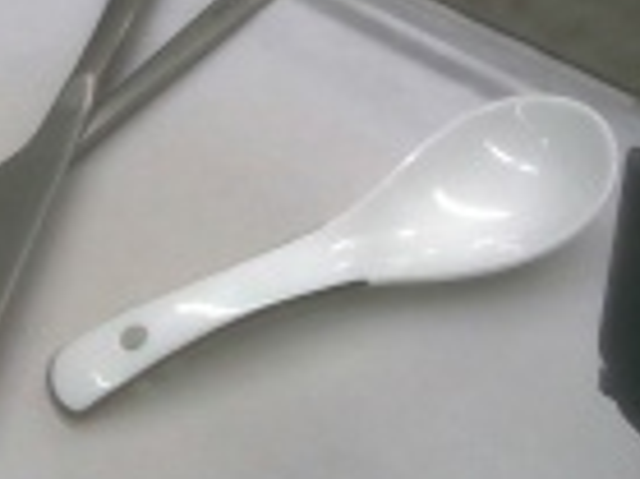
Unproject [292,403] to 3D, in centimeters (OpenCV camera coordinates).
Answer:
(-0.6, 3.4, 21.3)

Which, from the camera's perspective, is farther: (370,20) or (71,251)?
(370,20)

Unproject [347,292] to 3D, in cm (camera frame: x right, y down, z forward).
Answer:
(0.6, 1.2, 23.2)

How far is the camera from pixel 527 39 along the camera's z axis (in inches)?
11.18

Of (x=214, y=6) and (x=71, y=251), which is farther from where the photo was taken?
(x=214, y=6)

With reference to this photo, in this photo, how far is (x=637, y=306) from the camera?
10.0cm

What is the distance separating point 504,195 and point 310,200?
0.151 ft

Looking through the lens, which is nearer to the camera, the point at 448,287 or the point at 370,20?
the point at 448,287

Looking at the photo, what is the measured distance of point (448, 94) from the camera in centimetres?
27.7

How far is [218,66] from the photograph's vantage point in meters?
0.28

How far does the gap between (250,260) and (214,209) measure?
0.03 meters

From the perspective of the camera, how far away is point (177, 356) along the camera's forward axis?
21.9cm

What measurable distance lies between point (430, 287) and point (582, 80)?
0.280 feet

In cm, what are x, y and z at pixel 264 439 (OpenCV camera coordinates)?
(-1.2, 4.0, 20.7)

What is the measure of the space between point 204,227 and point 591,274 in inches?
3.52

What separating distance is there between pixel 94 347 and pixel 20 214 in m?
0.04

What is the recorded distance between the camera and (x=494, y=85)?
0.919ft

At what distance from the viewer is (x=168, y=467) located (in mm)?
203

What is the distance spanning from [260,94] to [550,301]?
3.75 inches

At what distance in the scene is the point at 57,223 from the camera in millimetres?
242

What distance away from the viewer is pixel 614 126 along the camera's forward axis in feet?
0.88
